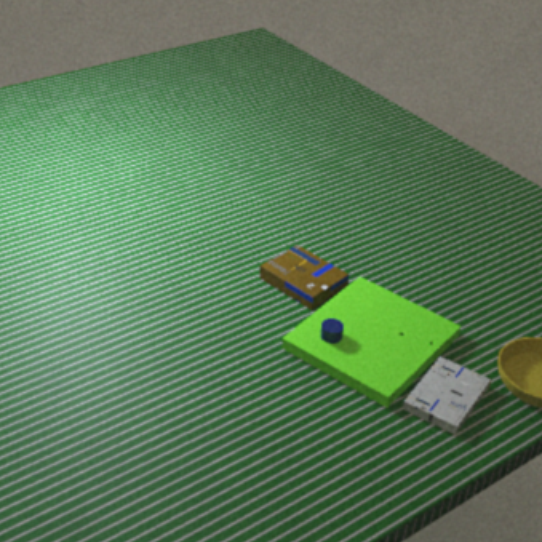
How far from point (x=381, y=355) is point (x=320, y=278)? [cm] 14.8 centimetres
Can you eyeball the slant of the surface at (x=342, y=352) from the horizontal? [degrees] 0 degrees
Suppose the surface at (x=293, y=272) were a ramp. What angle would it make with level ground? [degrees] 1 degree
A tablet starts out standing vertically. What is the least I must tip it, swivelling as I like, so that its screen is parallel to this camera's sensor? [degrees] 37 degrees
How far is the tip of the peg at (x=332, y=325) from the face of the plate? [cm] 1.6 centimetres
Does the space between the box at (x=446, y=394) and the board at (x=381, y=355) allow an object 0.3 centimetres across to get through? yes
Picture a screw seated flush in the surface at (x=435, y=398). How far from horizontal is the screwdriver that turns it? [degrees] 90 degrees
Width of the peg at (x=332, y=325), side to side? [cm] 2.6 centimetres
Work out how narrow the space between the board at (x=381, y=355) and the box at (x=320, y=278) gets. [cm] 0.9 centimetres
